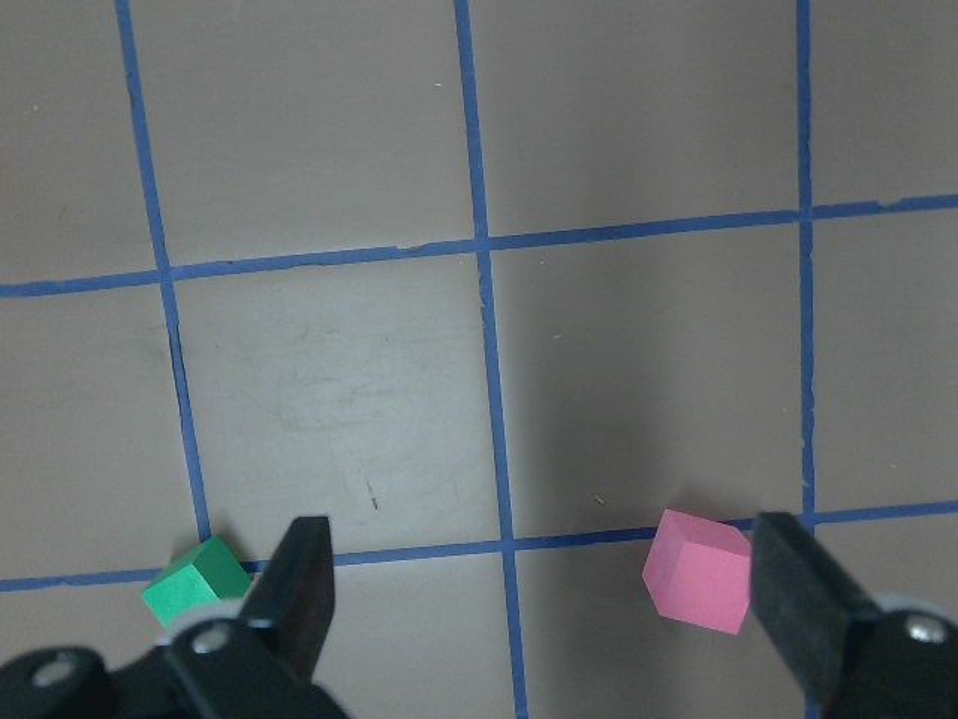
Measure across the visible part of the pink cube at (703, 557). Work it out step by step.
Physical size ≈ 7.5 cm
Edge pixels: (687, 620), (713, 522)
Size in pixels = √((713 − 687)² + (620 − 522)²) = 101 px
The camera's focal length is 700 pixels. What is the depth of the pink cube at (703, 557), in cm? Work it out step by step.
Distance from the camera = focal length × physical size ÷ size in pixels = 700 × 7.5 ÷ 101 = 52.0 cm
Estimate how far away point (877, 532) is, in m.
0.56
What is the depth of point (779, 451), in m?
0.55
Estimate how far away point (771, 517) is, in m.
0.14
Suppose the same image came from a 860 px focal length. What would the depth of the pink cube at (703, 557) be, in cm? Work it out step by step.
Distance from the camera = focal length × physical size ÷ size in pixels = 860 × 7.5 ÷ 101 = 63.9 cm
